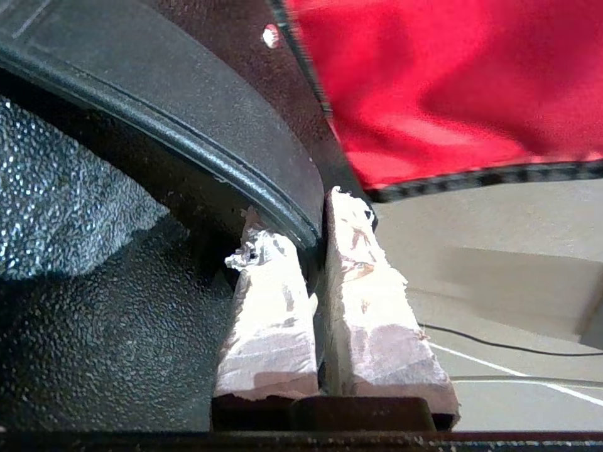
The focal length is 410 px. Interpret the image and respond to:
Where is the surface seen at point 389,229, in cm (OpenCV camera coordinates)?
(8.5, 0.4, 40.5)

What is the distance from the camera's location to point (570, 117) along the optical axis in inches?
7.98

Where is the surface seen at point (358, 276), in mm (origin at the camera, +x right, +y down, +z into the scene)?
(13, 12, 94)

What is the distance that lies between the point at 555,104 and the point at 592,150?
3.6cm

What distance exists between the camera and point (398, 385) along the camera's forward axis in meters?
0.072

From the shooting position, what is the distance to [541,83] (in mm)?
193

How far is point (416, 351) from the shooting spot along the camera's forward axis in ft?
0.257

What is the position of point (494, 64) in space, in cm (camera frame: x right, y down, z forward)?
(8.8, -7.4, 19.1)

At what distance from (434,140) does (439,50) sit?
56 millimetres

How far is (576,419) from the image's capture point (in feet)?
1.747

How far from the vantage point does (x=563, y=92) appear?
19.4cm

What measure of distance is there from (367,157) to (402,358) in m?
0.189

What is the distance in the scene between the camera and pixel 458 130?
22.9 cm

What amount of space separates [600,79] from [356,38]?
0.108 metres

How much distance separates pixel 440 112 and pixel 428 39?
0.046 meters

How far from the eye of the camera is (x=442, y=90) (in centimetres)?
21.0

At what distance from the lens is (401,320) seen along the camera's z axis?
8.5 cm
